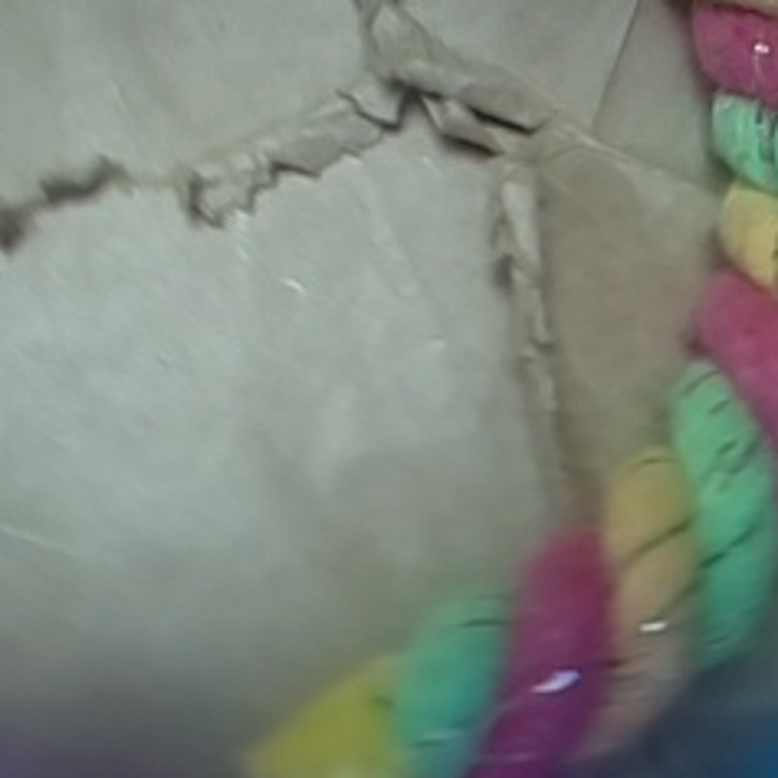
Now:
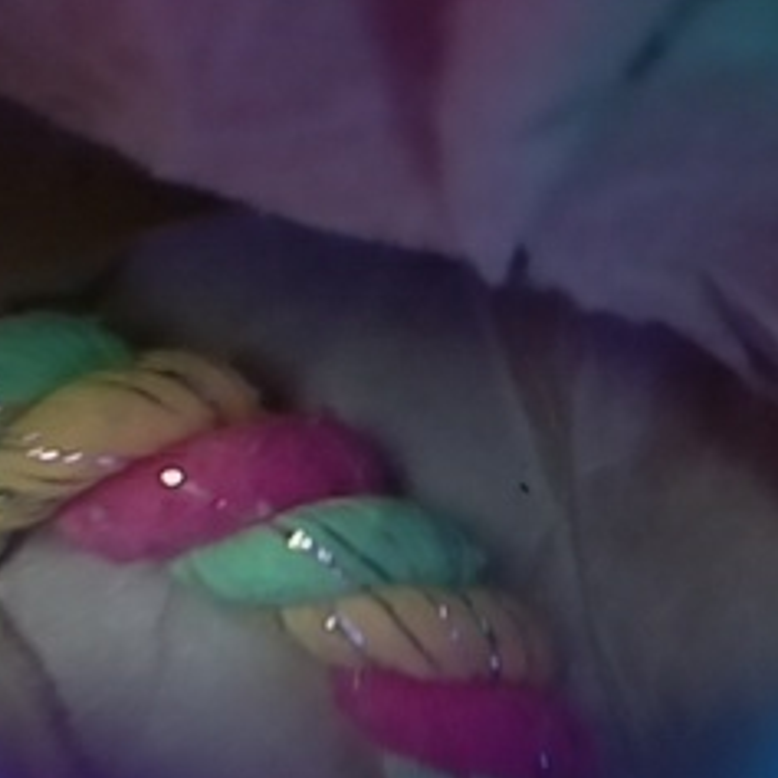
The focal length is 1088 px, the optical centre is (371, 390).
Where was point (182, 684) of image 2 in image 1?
out of view
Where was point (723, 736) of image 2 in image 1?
out of view
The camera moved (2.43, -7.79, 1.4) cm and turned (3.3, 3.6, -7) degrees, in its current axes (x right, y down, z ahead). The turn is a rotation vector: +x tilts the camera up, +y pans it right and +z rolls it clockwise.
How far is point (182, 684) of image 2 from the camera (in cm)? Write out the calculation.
Same point in image 1: out of view, so can't triangulate
Estimated depth: about 10.3 cm
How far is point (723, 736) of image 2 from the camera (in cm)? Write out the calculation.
Same point in image 1: out of view, so can't triangulate
Estimated depth: about 10.6 cm
